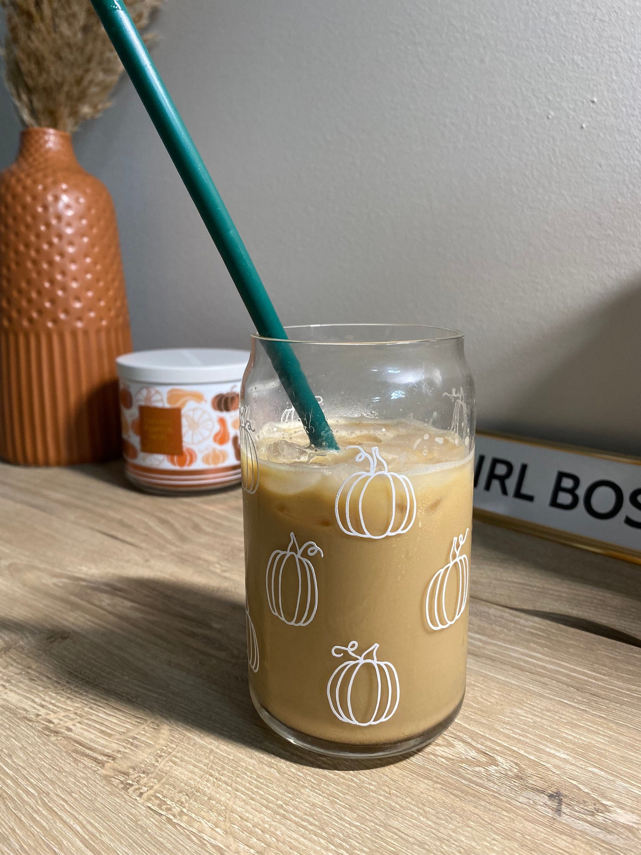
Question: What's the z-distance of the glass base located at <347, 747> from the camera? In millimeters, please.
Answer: The camera is 341mm from the glass base located at <347, 747>.

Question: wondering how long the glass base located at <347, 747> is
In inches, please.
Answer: It's about 2.6in long.

